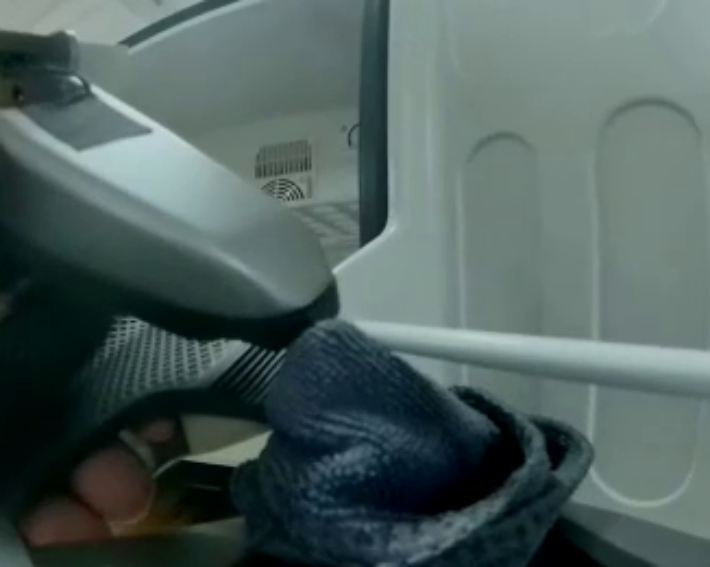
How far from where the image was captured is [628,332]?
0.281 ft

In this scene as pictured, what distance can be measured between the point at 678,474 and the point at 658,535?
0.05 meters

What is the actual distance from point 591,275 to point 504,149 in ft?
0.21

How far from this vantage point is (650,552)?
3.6cm

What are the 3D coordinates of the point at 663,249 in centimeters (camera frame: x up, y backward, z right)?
(1.5, -7.7, 9.7)

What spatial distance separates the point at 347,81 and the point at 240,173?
21.0 centimetres

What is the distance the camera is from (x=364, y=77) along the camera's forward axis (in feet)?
0.61

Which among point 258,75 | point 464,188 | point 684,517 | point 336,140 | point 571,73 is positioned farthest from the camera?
point 336,140

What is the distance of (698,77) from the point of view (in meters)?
0.06

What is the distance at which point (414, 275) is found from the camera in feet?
0.47

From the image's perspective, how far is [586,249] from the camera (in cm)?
9.9

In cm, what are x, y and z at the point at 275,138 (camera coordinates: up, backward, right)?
(21.4, -49.7, -12.4)

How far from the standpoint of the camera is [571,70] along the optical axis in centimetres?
10.1

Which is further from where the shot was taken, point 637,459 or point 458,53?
point 458,53

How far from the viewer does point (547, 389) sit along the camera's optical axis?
0.11 meters

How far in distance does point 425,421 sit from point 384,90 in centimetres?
17.4

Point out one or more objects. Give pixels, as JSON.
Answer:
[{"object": "bunched dark blue woven cloth", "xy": [395, 465]}]
